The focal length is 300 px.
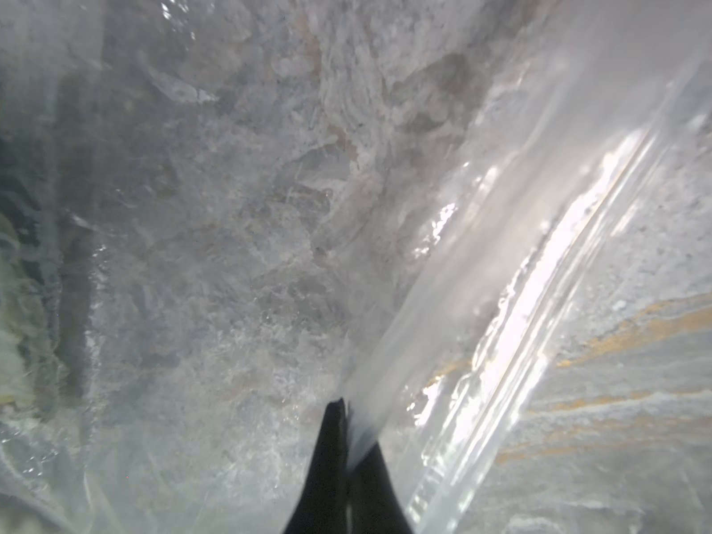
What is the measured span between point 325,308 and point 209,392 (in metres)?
0.08

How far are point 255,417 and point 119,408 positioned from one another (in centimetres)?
8.3

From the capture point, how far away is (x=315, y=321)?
4.79 inches

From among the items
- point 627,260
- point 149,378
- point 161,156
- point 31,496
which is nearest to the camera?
point 627,260

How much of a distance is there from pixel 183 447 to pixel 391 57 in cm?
19.6

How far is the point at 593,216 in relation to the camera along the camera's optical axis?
0.09 metres

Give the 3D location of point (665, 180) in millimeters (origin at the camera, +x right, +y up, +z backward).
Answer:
(87, 23, -84)

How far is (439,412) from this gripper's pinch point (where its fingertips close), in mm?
43

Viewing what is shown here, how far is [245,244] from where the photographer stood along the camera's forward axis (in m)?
0.12

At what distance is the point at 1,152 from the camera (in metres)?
0.13

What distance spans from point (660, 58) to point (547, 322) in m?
0.07

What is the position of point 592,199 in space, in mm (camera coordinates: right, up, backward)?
(71, 19, -90)

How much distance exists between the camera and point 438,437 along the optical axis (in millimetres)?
125

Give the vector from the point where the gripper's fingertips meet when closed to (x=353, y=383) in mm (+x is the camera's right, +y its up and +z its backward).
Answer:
(0, 1, -30)

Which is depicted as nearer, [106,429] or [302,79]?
[302,79]

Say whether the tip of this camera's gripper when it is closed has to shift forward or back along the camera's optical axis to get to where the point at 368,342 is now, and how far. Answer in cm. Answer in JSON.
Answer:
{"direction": "forward", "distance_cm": 2.3}

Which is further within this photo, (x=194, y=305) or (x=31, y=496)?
(x=31, y=496)

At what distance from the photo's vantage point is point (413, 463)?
131mm

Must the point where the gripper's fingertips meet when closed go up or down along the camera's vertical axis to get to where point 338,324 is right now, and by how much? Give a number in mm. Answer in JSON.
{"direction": "up", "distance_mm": 25}

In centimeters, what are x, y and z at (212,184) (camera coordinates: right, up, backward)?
(-5.5, 3.0, -11.3)

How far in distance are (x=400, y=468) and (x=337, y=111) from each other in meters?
0.14

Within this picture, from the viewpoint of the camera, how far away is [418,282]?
4.27 inches

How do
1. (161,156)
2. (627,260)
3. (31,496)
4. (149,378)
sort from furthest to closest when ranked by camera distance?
(31,496) > (149,378) > (161,156) > (627,260)

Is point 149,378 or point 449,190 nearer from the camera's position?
point 449,190

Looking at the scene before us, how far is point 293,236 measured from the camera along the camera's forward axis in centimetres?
11.3

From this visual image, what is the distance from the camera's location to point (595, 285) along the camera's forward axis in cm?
9.6

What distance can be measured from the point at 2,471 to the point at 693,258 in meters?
0.40
